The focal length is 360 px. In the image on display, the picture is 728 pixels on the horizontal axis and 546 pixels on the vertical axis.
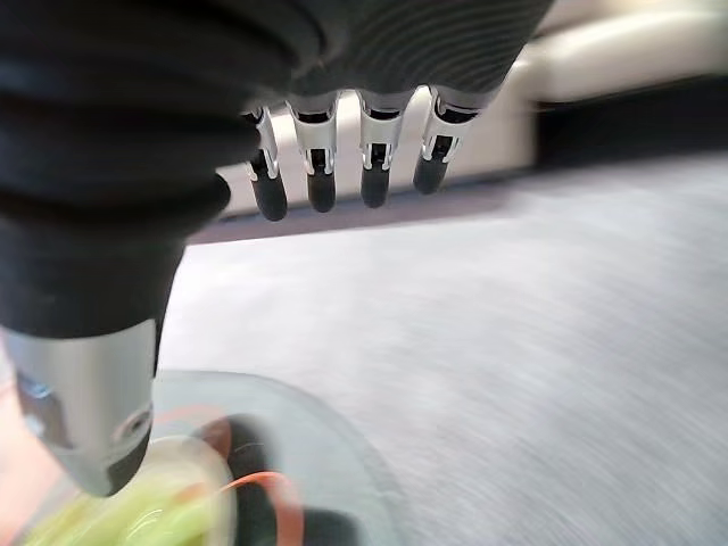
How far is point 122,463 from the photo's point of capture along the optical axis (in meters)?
0.093

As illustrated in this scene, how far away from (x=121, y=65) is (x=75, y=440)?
77 millimetres

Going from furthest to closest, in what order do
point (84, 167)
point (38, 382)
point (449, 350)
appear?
point (449, 350), point (38, 382), point (84, 167)

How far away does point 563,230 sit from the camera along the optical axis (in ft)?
3.070

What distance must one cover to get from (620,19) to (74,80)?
1.162 meters

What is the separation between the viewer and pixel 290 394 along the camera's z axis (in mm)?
850

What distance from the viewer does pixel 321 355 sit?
93.0cm

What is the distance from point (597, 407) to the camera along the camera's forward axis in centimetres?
60.9

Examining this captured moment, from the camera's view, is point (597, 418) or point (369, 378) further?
point (369, 378)

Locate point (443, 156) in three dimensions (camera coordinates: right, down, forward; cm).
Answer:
(3.6, -5.2, 13.9)

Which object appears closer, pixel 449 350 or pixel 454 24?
pixel 454 24

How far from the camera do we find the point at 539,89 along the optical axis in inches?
35.53

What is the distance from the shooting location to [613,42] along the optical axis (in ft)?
2.660

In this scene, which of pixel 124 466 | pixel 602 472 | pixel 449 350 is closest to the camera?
pixel 124 466

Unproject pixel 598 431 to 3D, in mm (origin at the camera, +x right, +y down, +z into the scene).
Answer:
(403, 226, 582)

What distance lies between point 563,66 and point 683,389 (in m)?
0.748

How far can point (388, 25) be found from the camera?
6.3 centimetres

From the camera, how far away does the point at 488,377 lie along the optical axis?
0.715m

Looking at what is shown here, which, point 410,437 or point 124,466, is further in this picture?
point 410,437

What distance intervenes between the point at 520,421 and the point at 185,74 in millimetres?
721

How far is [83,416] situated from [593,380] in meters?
0.760

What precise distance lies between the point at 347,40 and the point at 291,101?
3.2 cm

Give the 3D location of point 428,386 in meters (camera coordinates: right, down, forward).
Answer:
(0.166, 0.197, 0.748)
